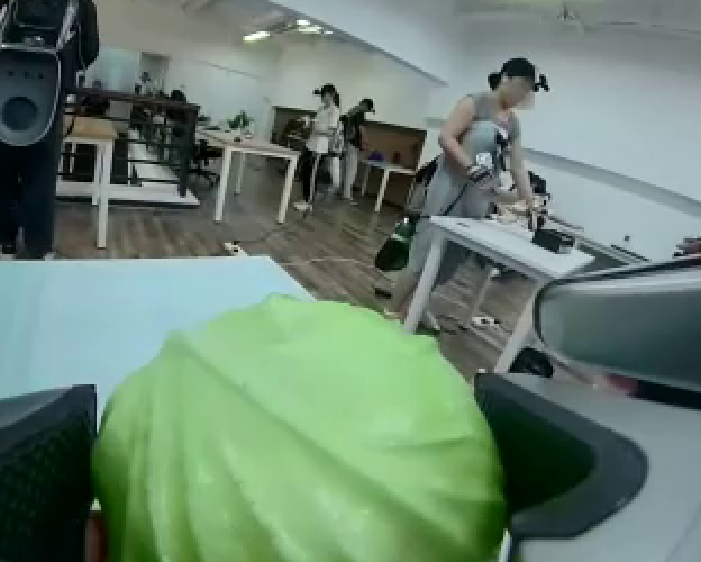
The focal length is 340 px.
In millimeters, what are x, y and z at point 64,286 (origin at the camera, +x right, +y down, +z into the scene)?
(-370, 20, 350)

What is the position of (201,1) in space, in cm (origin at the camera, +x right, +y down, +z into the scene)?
(-213.3, -424.2, 374.1)

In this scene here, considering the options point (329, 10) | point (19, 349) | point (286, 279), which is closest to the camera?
point (19, 349)

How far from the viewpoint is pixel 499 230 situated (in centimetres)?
162.0

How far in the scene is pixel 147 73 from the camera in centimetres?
421.9

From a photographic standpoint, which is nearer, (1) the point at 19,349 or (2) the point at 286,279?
(1) the point at 19,349

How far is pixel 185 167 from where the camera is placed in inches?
110.96

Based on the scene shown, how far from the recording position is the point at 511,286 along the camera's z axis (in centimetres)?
339.5

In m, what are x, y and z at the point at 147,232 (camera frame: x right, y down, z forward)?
(-1.435, -0.315, 2.112)

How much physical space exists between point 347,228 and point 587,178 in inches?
112.43

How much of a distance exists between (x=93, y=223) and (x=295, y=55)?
5.440 m

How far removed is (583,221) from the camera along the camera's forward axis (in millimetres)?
3675

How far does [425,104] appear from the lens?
4.698m

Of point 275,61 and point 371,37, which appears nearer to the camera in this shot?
point 371,37

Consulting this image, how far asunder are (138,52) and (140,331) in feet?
19.950

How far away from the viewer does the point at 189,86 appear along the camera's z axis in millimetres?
4312

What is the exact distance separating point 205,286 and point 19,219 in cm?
164.9

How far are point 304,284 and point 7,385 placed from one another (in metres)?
1.969

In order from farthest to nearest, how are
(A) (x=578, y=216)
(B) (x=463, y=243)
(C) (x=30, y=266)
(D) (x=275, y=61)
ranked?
1. (D) (x=275, y=61)
2. (A) (x=578, y=216)
3. (B) (x=463, y=243)
4. (C) (x=30, y=266)

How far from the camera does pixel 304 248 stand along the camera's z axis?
2.765m

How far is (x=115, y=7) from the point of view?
11.181 feet

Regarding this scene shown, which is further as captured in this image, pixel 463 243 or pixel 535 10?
pixel 535 10

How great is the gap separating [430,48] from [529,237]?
3.427 m
